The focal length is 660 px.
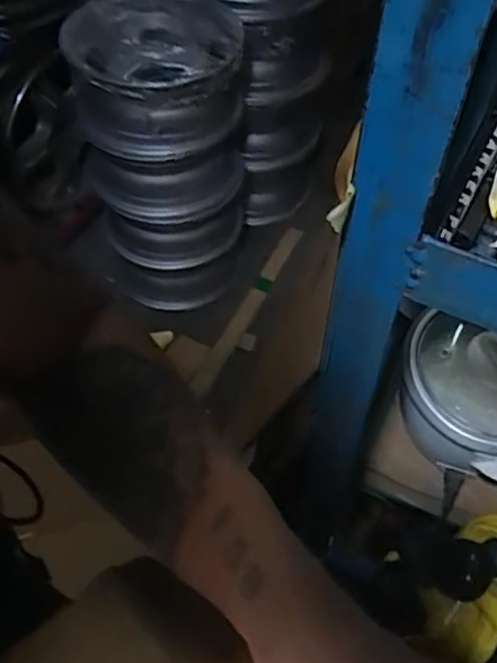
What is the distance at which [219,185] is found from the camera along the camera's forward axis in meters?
1.618

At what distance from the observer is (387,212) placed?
341mm

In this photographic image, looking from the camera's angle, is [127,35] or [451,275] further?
[127,35]

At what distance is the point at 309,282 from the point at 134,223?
2.052 feet

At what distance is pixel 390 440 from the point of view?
0.879 m

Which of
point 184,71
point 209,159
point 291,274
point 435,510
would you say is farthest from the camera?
point 291,274

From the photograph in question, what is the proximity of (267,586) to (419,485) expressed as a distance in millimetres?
629

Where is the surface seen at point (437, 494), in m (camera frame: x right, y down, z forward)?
(0.247, 0.212, 0.855)

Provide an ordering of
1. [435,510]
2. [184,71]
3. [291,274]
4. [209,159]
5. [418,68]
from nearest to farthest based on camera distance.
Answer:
[418,68]
[435,510]
[184,71]
[209,159]
[291,274]

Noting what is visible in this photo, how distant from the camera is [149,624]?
0.345 m

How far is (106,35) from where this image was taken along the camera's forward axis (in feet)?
4.848

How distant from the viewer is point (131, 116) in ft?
4.848

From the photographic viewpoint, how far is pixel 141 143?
4.969 feet

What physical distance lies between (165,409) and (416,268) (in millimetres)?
158

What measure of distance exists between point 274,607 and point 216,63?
54.33 inches

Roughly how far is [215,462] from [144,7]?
1.527 meters

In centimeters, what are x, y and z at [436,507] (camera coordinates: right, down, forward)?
(24.5, 22.8, 85.2)

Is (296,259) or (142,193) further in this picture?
(296,259)

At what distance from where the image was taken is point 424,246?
347 mm

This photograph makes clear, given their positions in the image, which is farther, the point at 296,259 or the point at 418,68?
the point at 296,259

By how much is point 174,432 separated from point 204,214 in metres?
1.366

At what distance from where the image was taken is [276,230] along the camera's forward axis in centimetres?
217.8

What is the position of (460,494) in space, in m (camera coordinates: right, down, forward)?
(0.277, 0.212, 0.855)
